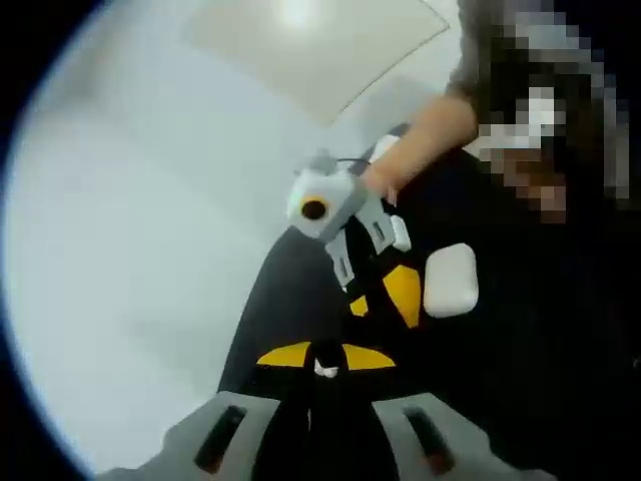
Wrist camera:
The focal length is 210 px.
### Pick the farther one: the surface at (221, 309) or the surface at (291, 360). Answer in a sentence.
It would be the surface at (221, 309).

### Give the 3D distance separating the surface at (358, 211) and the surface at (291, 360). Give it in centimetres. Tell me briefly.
Approximately 16.4 centimetres.

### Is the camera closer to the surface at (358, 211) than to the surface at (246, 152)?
Yes

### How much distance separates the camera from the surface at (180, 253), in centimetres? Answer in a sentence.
That's 55.5 centimetres.

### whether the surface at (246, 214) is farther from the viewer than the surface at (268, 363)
Yes

